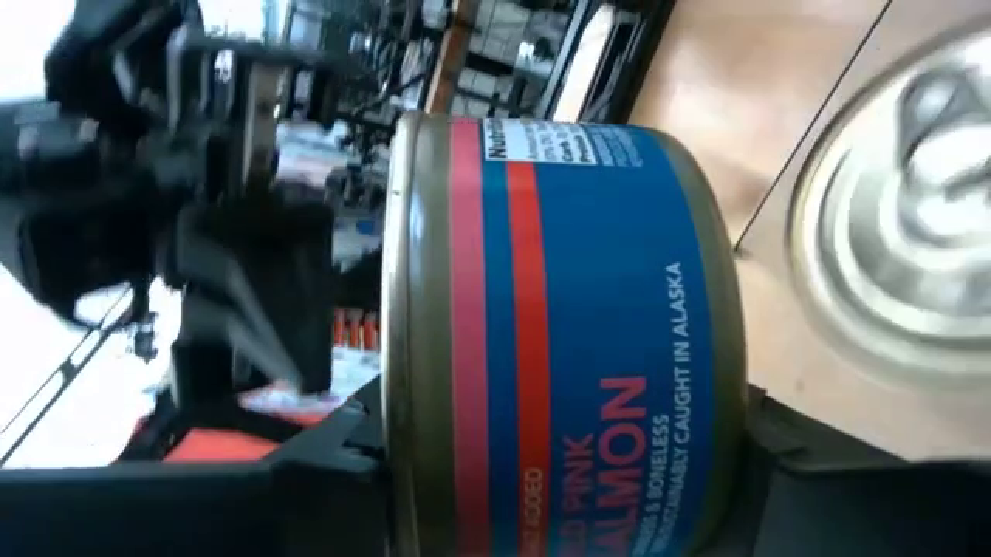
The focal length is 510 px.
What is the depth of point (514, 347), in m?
0.062
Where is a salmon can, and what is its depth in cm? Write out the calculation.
Location: (565, 427)
Opposite edges: (381, 335), (742, 335)
Apparent size = 742 − 381 = 361 px
True size ≈ 4.8 cm
Depth = focal length × true size / apparent size = 510 × 4.8 / 361 = 6.8 cm
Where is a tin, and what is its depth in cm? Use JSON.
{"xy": [889, 218], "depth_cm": 21.5}
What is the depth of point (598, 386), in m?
0.063
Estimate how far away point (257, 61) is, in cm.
17.8
